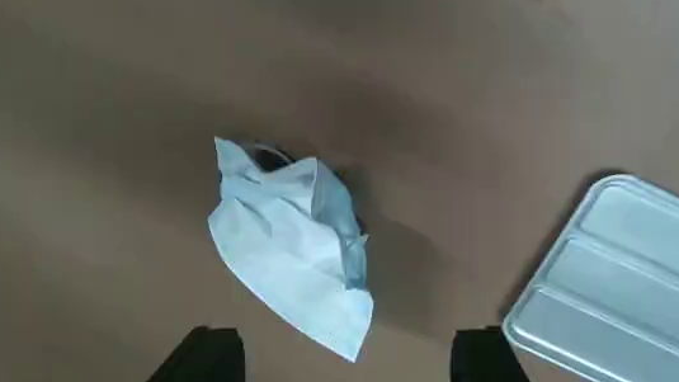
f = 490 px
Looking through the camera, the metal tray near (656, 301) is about 32.4 cm away.
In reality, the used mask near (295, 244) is 10.4 cm wide.
